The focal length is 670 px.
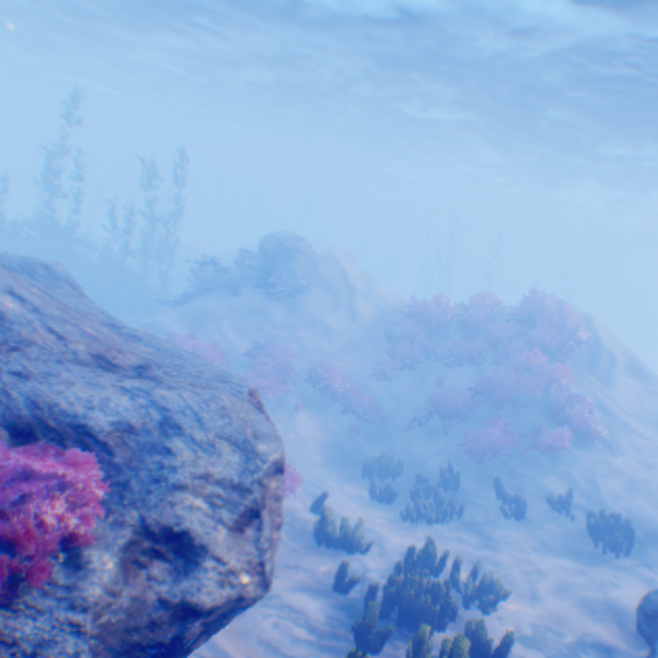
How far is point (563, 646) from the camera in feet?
29.3

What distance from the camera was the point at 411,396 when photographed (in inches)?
830

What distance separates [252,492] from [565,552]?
8865 millimetres

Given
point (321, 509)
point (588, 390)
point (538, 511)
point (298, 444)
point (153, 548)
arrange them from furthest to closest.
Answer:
point (588, 390) > point (298, 444) > point (538, 511) > point (321, 509) > point (153, 548)

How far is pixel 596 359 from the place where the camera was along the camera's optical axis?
70.0 ft

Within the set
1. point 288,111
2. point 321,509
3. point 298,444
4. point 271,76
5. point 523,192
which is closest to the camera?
point 321,509

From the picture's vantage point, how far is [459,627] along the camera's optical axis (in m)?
9.27

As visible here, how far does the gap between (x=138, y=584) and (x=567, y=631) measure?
700 cm

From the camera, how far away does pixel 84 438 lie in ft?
20.2

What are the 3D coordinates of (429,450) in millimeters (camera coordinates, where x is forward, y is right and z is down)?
(18223, 2918, 3460)

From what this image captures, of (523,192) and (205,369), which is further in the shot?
(523,192)

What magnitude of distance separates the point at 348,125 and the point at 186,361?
41174mm

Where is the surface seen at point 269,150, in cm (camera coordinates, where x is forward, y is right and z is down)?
(7603, -559, -1886)

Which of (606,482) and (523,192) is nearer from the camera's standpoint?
(606,482)

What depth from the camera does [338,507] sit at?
14834mm

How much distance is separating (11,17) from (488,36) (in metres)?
29.0

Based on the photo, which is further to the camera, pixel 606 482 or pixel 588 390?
pixel 588 390

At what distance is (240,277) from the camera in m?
25.7

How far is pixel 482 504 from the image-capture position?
15353 mm

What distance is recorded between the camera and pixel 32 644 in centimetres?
470

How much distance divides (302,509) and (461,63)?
2069cm

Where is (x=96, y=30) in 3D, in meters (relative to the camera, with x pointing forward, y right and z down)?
(38.36, -11.42, -15.16)

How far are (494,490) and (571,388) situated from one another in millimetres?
5563
